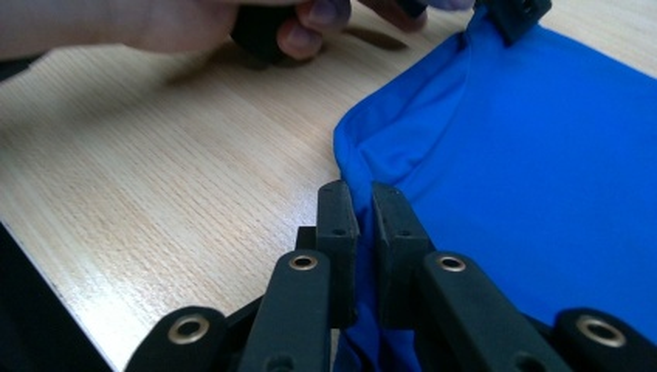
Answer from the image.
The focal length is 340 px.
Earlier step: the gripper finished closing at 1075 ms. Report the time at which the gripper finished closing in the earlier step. The gripper finished closing at 1075 ms.
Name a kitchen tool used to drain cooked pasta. A colander
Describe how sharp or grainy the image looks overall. The image is somewhat soft and grainy, with visible noise.
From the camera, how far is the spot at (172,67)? approx. 0.156 metres
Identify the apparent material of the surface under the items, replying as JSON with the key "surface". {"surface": "light wood-grain tabletop"}
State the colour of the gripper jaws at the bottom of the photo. The gripper jaws are black.
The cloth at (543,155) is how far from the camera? approx. 0.131 metres
